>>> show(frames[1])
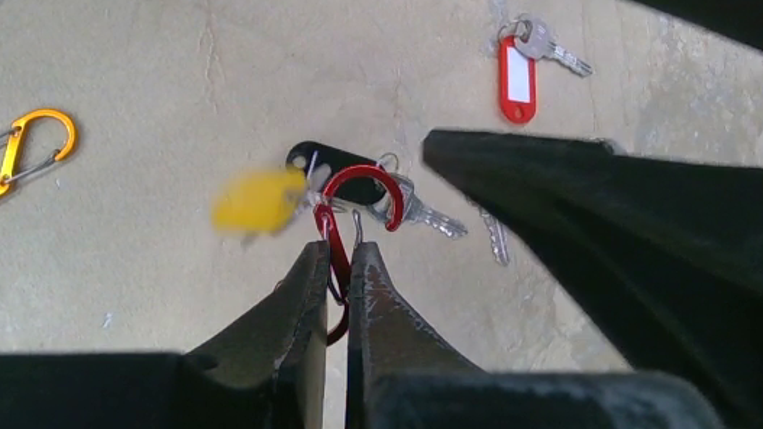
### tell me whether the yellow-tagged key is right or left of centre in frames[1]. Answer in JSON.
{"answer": "left"}

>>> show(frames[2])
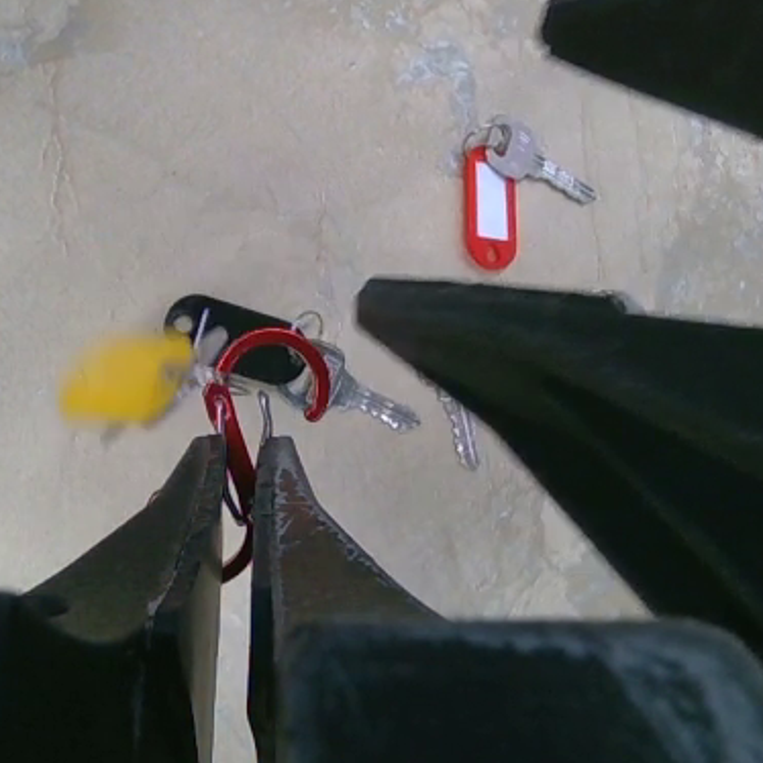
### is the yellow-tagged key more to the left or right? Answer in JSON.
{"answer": "left"}

